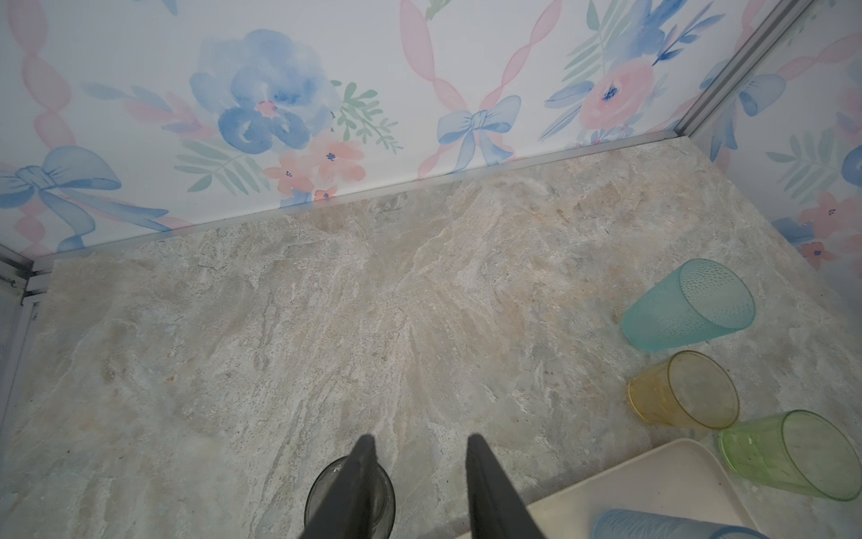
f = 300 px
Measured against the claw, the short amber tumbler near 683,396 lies right.
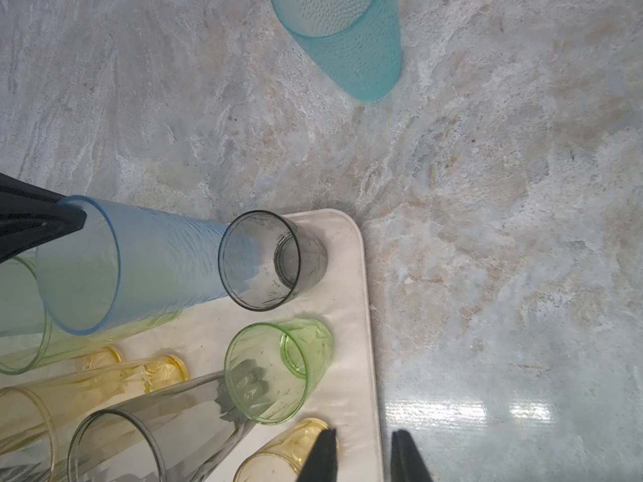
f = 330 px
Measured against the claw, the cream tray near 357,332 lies left.
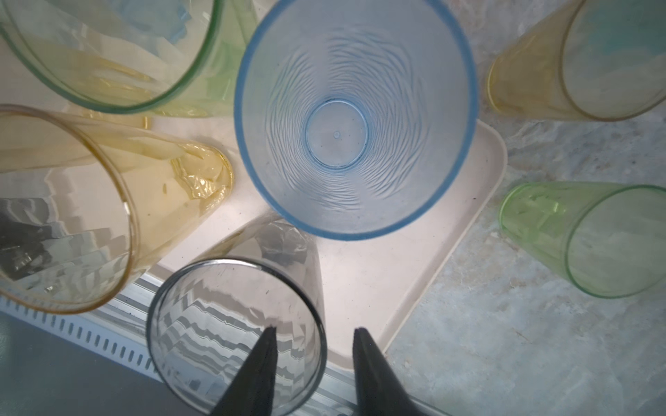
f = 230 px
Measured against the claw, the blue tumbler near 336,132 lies right.
